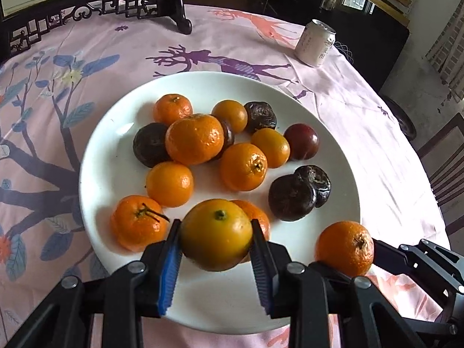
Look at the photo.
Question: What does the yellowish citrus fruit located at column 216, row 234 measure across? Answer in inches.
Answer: approximately 1.3 in

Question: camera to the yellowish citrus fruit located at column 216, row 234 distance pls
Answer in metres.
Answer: approximately 0.094 m

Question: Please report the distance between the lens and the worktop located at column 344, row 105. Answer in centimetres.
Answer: approximately 33.1 cm

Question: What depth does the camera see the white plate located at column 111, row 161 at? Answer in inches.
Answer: approximately 7.1 in

